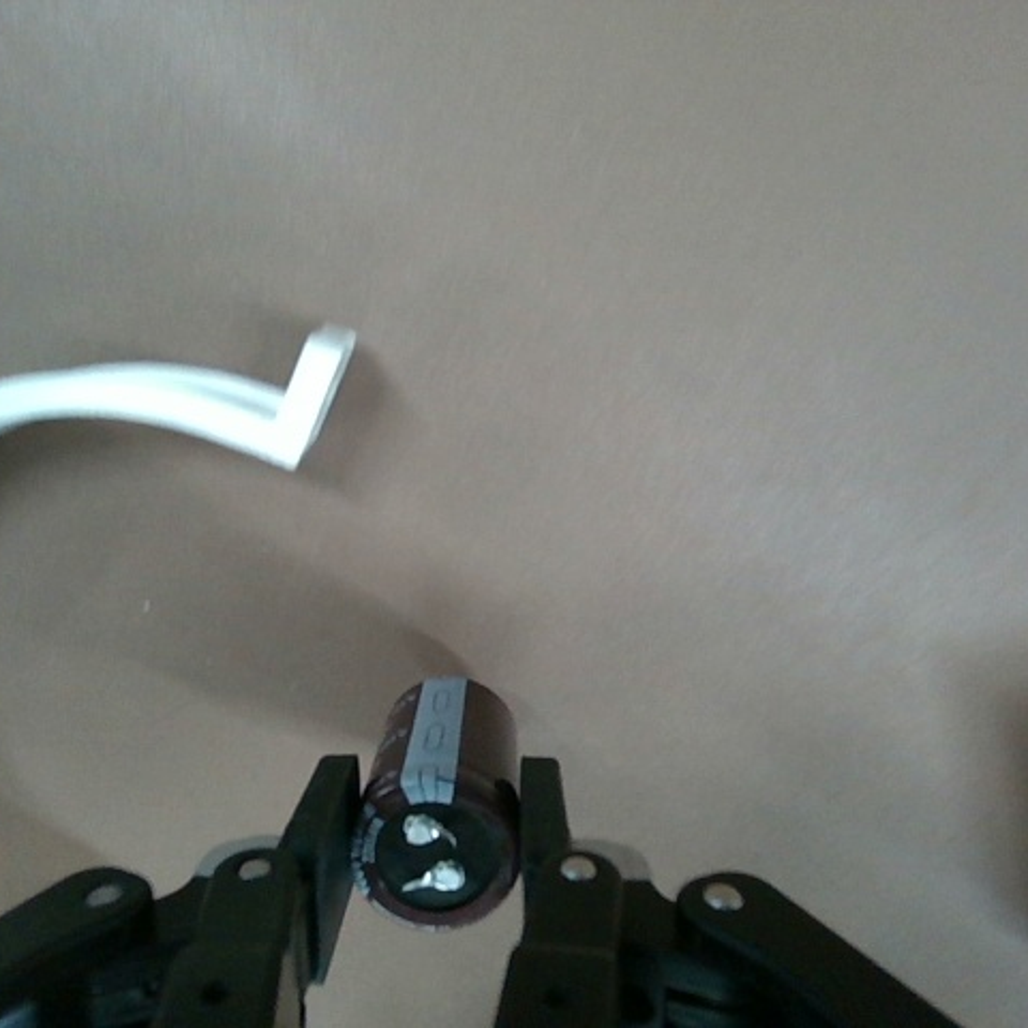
Give me the width of the capacitor near column 435, row 840, please. Measure in inches.
1.0 inches
Give me the longest visible dimension of the capacitor near column 435, row 840. Measure in inches.
Approximately 1.9 inches.
